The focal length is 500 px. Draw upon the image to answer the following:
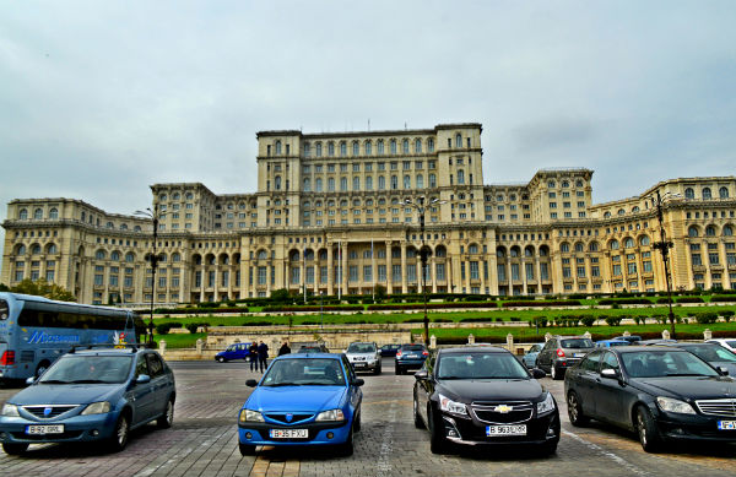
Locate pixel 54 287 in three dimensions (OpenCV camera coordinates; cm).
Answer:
(-4518, 707, 7181)

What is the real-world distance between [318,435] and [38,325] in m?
19.4

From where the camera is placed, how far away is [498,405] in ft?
24.8

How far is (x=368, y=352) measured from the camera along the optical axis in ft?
82.7

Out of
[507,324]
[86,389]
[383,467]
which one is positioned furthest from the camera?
[507,324]

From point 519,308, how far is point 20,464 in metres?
55.6

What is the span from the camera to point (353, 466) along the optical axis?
24.4ft

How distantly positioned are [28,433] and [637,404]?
10042mm

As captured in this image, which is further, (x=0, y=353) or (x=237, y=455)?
(x=0, y=353)

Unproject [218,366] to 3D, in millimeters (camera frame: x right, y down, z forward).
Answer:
(-9659, 8268, 32281)

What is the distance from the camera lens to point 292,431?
756 centimetres

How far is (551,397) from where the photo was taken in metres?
8.12

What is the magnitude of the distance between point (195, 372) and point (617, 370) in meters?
23.4

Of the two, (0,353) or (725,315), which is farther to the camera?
(725,315)

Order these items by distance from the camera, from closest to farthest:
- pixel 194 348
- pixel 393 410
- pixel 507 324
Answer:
1. pixel 393 410
2. pixel 194 348
3. pixel 507 324

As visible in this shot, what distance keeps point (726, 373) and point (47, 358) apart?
24.6m

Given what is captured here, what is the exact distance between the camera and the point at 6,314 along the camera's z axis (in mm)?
20141

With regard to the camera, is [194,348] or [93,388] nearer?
[93,388]

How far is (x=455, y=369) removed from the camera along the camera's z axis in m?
9.05

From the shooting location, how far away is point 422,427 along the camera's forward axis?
409 inches

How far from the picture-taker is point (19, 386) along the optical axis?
20891 mm

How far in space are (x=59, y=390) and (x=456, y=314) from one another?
155 feet

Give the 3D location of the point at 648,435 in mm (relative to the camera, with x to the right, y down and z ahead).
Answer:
(4477, 3155, 7957)
